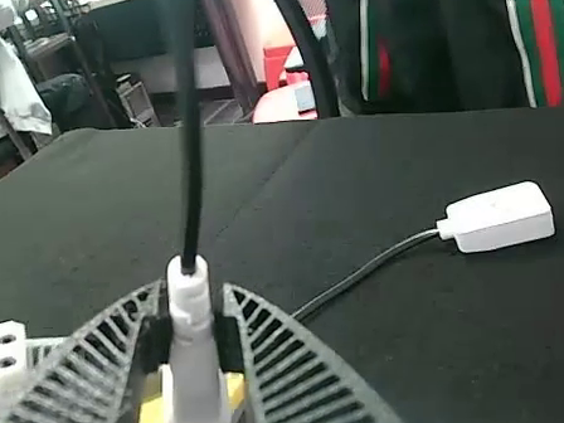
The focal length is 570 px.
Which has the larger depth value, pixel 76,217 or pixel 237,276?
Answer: I think pixel 76,217.
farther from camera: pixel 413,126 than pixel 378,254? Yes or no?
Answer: Yes
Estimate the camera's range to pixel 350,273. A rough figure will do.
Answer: The depth is 32 cm.
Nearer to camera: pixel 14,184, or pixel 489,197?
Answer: The nearer one is pixel 489,197.
